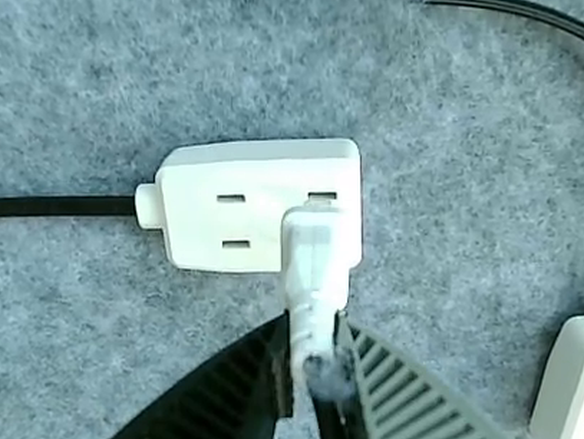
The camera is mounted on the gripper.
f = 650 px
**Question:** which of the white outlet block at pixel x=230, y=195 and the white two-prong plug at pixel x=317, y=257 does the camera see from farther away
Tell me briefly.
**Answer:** the white outlet block

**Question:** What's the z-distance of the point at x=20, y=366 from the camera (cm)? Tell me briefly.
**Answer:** Approximately 19.8 cm.

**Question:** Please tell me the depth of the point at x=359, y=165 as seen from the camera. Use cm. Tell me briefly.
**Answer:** It's about 15.7 cm away.

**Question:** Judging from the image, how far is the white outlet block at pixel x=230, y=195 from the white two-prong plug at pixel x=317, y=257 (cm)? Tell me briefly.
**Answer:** It's about 3.6 cm.

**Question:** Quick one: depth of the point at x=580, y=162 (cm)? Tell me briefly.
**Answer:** Its depth is about 17.4 cm.

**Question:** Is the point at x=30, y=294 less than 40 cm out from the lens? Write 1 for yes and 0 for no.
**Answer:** 1

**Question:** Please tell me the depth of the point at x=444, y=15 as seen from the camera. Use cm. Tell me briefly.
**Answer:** Its depth is about 15.9 cm.

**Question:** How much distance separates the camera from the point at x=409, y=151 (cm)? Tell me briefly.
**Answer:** It's 17.2 cm away.

